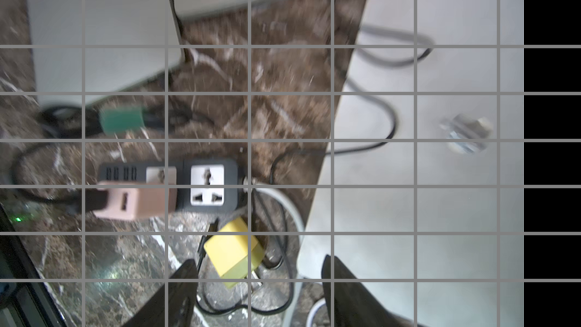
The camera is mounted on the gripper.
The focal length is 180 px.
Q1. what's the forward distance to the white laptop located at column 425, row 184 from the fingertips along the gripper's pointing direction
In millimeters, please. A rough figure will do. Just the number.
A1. 71

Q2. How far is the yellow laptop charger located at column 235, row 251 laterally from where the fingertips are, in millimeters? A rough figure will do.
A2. 24 to the left

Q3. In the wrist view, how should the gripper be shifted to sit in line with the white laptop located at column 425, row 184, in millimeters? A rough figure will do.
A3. 139 to the right and 3 up

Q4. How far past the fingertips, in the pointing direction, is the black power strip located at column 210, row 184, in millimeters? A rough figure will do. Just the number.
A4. 84

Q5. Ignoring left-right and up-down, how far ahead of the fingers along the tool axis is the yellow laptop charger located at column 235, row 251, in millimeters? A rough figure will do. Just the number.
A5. 52

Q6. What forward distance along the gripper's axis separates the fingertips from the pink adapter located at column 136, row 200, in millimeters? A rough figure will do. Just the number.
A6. 45

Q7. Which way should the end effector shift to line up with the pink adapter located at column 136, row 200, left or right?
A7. left

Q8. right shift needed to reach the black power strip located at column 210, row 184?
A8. No.

